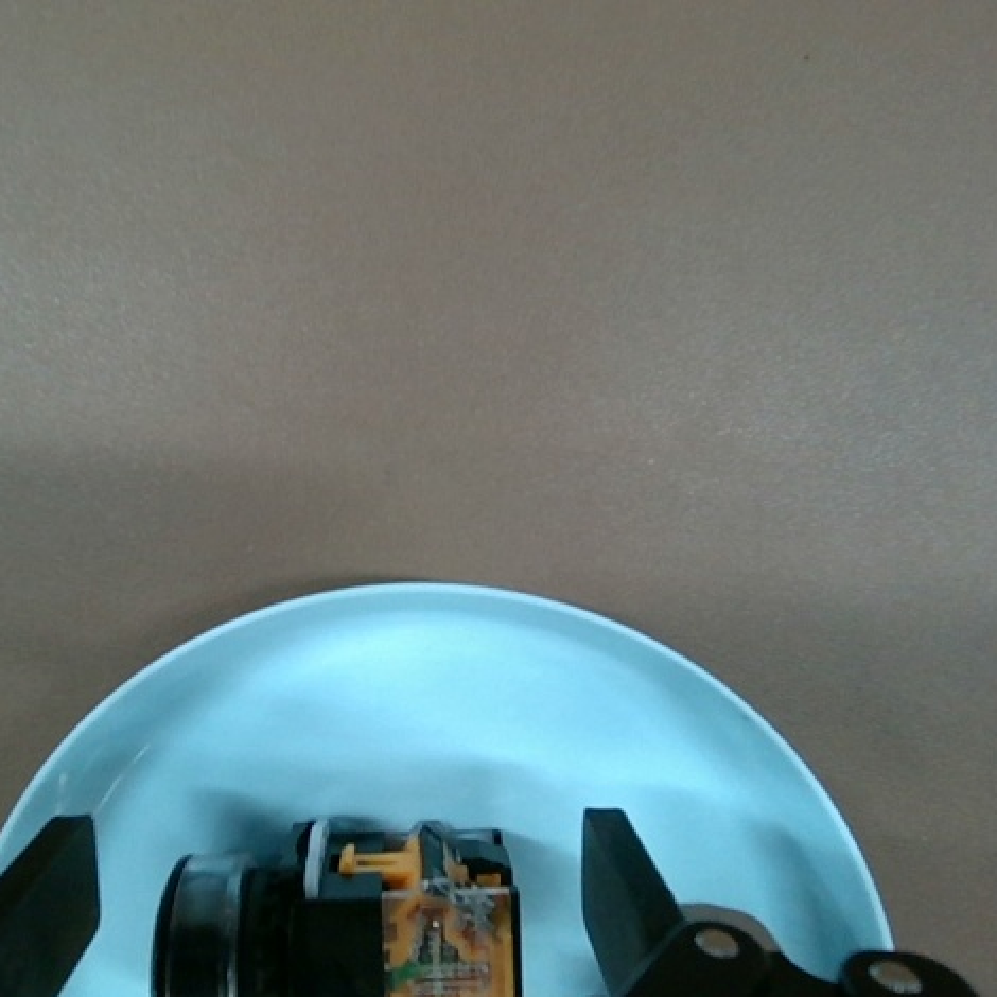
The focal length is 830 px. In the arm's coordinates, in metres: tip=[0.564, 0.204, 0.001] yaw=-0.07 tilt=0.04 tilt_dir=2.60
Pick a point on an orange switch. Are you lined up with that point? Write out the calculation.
Orange switch: at (385, 934)
Going straight down, the gripper lands at: (345, 829)
Offset right in the image ≈ 0.009 m
Offset up in the image ≈ -0.012 m
Image right, in the arm's axes = (cos(yaw), sin(yaw)) = (cos(-0.07), sin(-0.07)) = (0.998, -0.070)
Image up, in the arm's axes = (-sin(yaw), cos(yaw)) = (0.070, 0.998)
Move = offset right × image right + offset up × image up = 0.009 × (0.998, -0.070) + (-0.012) × (0.070, 0.998) = (0.008, -0.013) m
Target = tip + move = (0.564, 0.204) + (0.008, -0.013) = (0.572, 0.191) m
Length of the move = √(0.008² + (-0.013)²) = 0.015 m
Lined up (within 0.02 m)? 0.015 < 0.02, so yes
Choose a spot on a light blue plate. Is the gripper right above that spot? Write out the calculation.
Light blue plate: at (452, 679)
Going straight down, the gripper lands at: (345, 829)
Offset right in the image ≈ 0.022 m
Offset up in the image ≈ 0.029 m
Image right, in the arm's axes = (cos(yaw), sin(yaw)) = (cos(-0.07), sin(-0.07)) = (0.998, -0.070)
Image up, in the arm's axes = (-sin(yaw), cos(yaw)) = (0.070, 0.998)
Move = offset right × image right + offset up × image up = 0.022 × (0.998, -0.070) + 0.029 × (0.070, 0.998) = (0.024, 0.027) m
Target = tip + move = (0.564, 0.204) + (0.024, 0.027) = (0.588, 0.231) m
Length of the move = √(0.024² + 0.027²) = 0.036 m
Lined up (within 0.02 m)? 0.036 ≥ 0.02, so no
